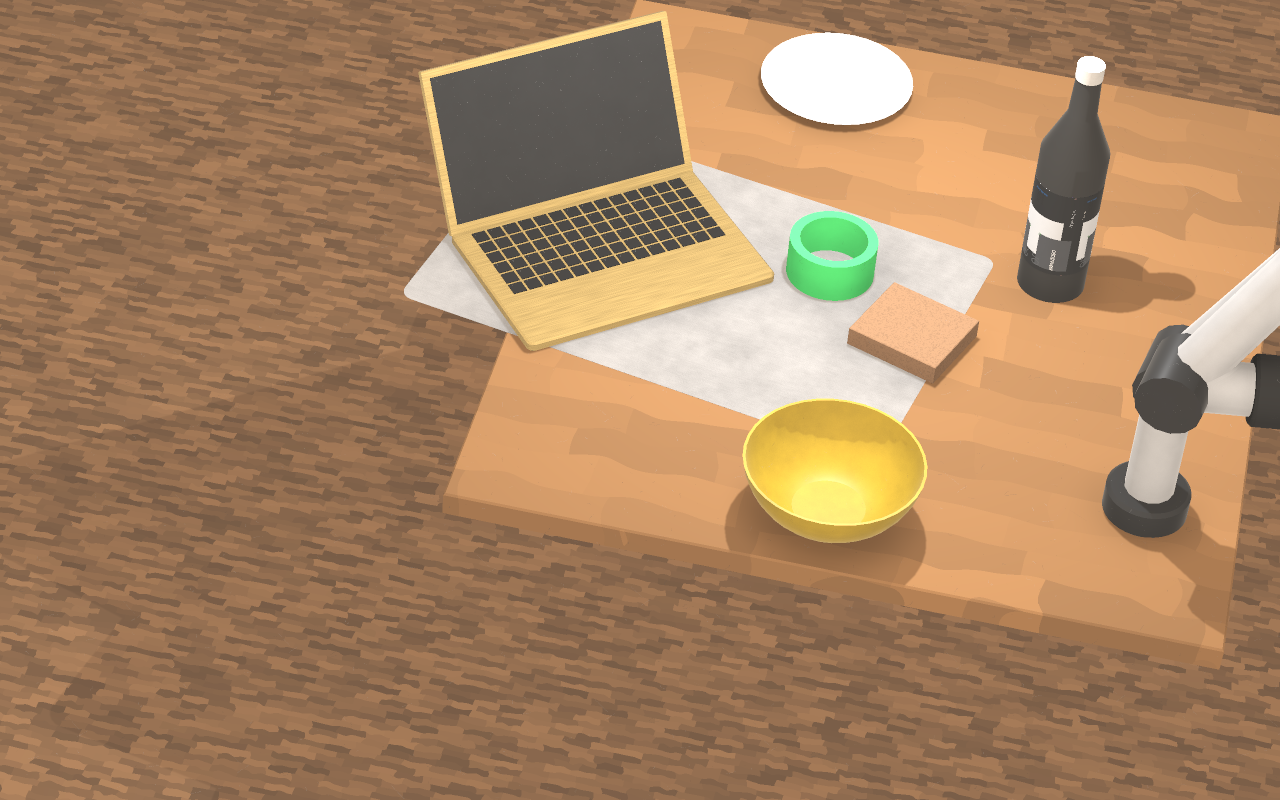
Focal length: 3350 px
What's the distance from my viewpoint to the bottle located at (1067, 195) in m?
~3.63 m

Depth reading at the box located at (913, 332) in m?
~3.64 m

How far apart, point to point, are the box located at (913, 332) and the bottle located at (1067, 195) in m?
~0.22 m

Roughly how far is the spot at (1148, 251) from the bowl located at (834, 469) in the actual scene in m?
~0.54 m

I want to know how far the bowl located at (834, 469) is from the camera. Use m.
~3.50 m

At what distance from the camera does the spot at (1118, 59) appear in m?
~5.18 m

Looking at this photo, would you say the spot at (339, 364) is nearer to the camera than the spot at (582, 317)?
No

